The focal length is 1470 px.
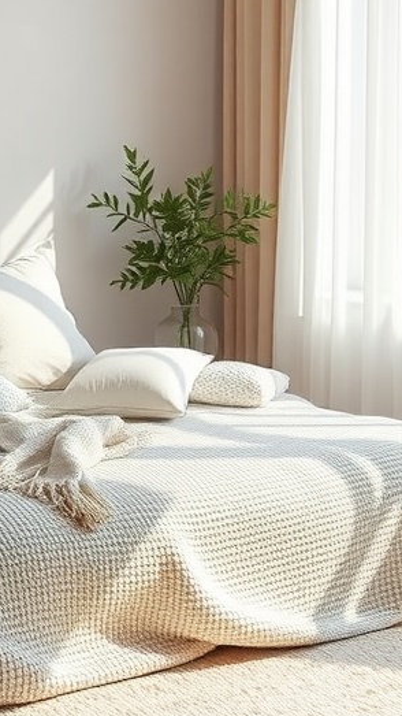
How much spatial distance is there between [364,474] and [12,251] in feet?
5.45

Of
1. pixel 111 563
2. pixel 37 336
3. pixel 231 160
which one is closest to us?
pixel 111 563

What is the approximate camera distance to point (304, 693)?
3063 millimetres

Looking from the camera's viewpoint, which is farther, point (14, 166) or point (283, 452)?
point (14, 166)

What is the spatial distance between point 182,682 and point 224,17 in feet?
8.75

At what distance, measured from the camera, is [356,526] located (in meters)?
3.43

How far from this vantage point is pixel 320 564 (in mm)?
3371

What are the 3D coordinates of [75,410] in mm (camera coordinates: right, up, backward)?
(-333, -138, -3907)

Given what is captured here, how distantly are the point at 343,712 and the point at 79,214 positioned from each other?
2330mm

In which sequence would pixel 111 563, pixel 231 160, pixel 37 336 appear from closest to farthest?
1. pixel 111 563
2. pixel 37 336
3. pixel 231 160

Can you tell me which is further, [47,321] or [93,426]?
[47,321]

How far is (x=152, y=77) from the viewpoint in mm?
4965

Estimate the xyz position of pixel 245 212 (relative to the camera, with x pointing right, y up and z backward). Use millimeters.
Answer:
(146, 476, -4821)

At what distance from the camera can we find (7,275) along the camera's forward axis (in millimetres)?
4394

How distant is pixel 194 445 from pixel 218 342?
1.54 m

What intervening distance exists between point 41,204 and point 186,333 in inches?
24.8

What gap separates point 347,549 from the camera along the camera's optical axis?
3.42 metres

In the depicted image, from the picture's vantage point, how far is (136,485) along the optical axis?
325cm

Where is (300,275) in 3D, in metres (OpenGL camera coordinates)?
(0.33, 0.27, -4.88)

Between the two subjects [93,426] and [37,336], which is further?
[37,336]

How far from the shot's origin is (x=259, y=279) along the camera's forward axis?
16.4 feet

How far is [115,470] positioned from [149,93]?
6.48ft

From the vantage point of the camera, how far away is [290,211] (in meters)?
4.85
